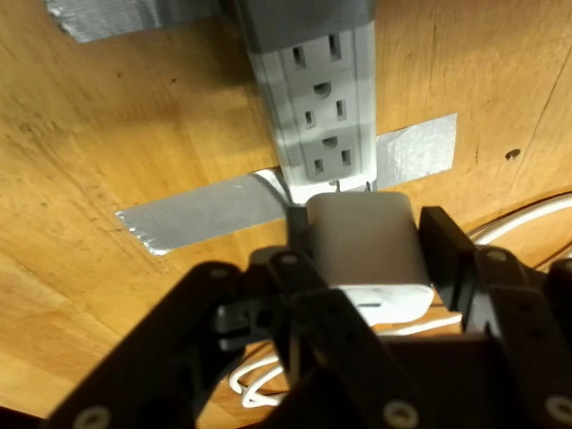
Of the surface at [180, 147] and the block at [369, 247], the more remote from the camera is the surface at [180, 147].
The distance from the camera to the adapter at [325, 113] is 6.8 in.
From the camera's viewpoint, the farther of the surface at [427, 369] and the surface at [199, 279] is the surface at [199, 279].
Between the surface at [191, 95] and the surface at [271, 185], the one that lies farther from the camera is the surface at [271, 185].
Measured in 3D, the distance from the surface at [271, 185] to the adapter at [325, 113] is 3.1 in.
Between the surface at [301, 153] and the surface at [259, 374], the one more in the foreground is the surface at [301, 153].
